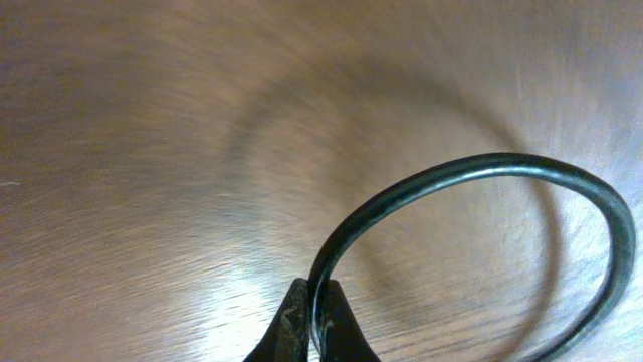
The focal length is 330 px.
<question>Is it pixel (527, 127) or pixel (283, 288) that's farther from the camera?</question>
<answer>My answer is pixel (283, 288).</answer>
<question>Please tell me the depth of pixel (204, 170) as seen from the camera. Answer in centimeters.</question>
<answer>It's 11.5 cm away.</answer>
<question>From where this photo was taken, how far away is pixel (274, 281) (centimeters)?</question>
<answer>I'd estimate 13.3 cm.</answer>
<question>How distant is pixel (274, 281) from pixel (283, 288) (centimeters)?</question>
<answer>That's roughly 0.5 cm.</answer>
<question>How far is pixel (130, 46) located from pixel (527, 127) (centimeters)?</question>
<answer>I get 12.8 cm.</answer>
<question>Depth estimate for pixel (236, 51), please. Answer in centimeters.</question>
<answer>Its depth is about 9.9 cm.</answer>
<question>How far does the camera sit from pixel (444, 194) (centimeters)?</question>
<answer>11.5 cm or so.</answer>
